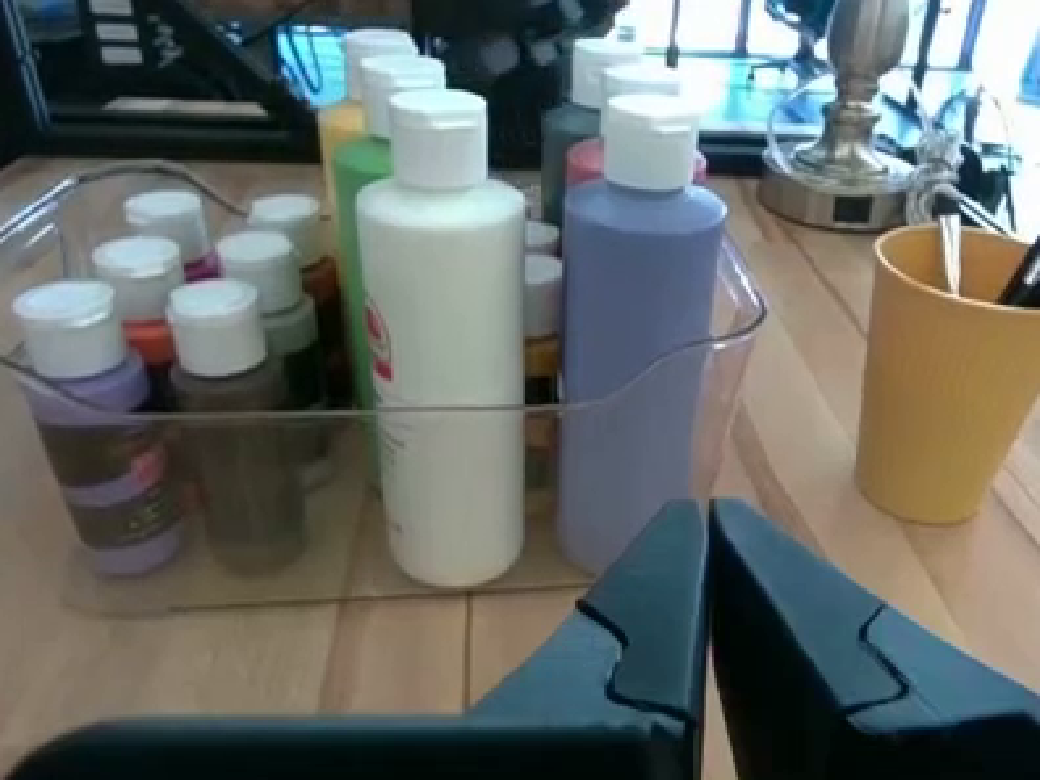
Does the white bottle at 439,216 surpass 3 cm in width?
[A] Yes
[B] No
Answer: A
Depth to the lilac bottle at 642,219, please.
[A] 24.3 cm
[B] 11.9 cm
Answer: A
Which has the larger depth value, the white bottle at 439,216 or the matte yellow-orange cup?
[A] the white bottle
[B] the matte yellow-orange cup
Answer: B
